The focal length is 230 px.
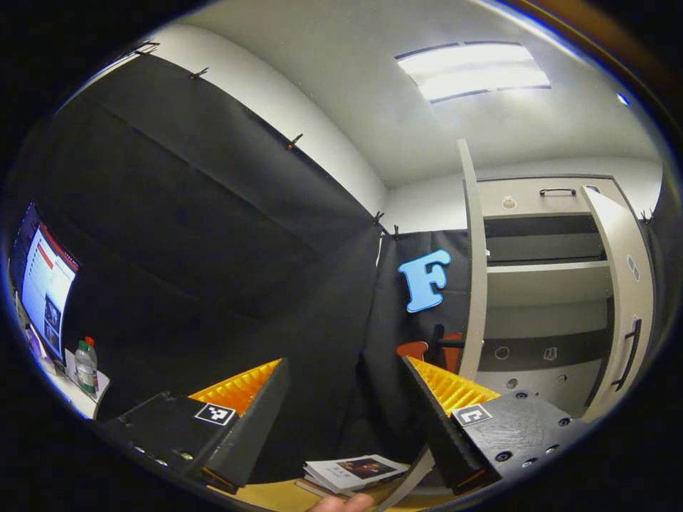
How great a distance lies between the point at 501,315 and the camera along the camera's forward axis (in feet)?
1.688

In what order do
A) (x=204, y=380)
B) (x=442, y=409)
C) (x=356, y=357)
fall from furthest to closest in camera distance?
1. (x=356, y=357)
2. (x=204, y=380)
3. (x=442, y=409)

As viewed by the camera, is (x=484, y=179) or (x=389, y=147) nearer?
(x=484, y=179)

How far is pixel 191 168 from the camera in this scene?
1.496ft

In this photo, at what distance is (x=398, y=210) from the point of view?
2053 mm

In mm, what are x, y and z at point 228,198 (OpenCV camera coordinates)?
(-315, -180, 566)

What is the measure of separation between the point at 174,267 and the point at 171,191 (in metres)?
0.212

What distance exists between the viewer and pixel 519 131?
1.129m

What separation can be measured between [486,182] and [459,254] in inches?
20.84

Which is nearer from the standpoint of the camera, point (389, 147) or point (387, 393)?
point (387, 393)

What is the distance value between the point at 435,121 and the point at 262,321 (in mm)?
1884

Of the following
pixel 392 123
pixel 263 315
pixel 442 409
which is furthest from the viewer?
pixel 392 123

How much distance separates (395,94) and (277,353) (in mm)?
1865

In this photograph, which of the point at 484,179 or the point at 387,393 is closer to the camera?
the point at 484,179

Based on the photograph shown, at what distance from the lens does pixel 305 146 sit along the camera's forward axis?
131.7 cm

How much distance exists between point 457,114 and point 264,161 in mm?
1551

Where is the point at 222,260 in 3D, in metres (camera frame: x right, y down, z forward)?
(-0.322, 0.013, 0.564)

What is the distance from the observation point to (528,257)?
19.55 inches

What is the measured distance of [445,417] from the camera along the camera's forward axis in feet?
0.210

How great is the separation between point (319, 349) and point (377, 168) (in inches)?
77.17

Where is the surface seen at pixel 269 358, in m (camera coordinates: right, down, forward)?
(-0.232, 0.366, 0.644)

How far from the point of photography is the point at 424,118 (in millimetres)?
1398

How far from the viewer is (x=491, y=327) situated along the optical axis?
0.518 m
